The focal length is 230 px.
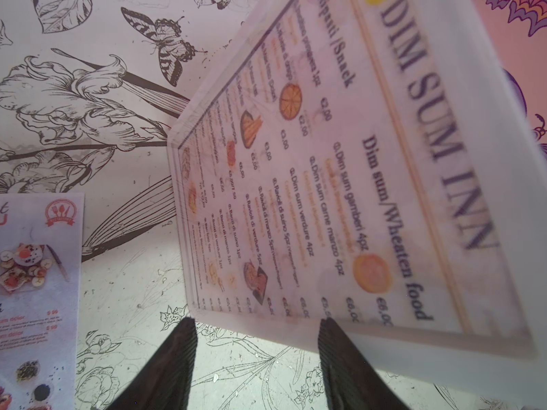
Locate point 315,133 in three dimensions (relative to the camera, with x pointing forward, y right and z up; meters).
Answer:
(0.105, 0.019, 0.030)

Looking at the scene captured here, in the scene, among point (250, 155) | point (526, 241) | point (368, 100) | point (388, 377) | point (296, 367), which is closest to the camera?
point (526, 241)

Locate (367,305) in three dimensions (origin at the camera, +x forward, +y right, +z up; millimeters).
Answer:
(89, 35, -35)

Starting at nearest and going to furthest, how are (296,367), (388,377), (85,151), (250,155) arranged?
(250,155) → (85,151) → (296,367) → (388,377)

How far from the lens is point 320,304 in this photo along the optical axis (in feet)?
0.347

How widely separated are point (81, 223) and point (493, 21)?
0.772m

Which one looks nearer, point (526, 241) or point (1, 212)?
point (526, 241)

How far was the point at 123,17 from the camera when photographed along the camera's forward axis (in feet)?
0.780

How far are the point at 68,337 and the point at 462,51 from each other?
0.876 ft

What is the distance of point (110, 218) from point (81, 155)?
0.192 feet

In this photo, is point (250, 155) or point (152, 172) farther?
point (152, 172)

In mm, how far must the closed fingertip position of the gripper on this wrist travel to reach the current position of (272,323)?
36

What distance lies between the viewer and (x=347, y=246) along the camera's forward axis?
9.3 cm

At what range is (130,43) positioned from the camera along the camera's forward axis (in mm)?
235

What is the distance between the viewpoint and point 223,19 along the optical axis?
29.8 cm

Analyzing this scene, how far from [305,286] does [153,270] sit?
153 mm

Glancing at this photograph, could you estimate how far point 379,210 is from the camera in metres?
0.081

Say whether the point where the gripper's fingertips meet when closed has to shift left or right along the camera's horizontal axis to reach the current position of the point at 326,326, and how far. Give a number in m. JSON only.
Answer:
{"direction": "right", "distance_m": 0.026}

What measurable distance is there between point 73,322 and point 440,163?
246mm

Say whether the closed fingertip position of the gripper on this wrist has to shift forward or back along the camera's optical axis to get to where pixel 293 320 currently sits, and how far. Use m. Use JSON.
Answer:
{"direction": "forward", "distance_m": 0.022}

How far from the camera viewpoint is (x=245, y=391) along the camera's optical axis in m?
0.216

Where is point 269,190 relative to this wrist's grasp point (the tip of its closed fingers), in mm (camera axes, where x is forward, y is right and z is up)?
(31, 3, 56)

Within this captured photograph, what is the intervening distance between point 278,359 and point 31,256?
0.755 feet

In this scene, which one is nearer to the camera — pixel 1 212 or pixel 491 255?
pixel 491 255

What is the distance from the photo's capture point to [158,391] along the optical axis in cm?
6.1

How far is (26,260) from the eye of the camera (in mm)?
164

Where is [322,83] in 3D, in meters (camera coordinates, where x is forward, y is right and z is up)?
(0.100, 0.021, 0.049)
